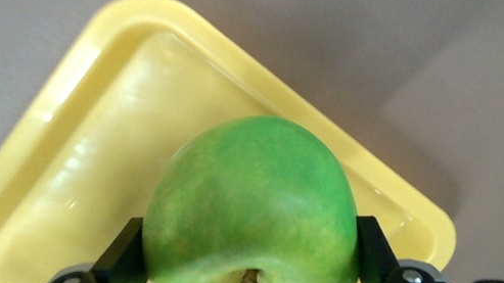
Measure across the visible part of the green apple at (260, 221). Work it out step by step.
Physical span ≈ 7.5 cm
Edge pixels: (143, 221), (356, 221)
Apparent span = 356 − 143 = 213 px
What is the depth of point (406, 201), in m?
0.238
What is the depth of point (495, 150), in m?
0.267
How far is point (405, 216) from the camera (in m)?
0.257
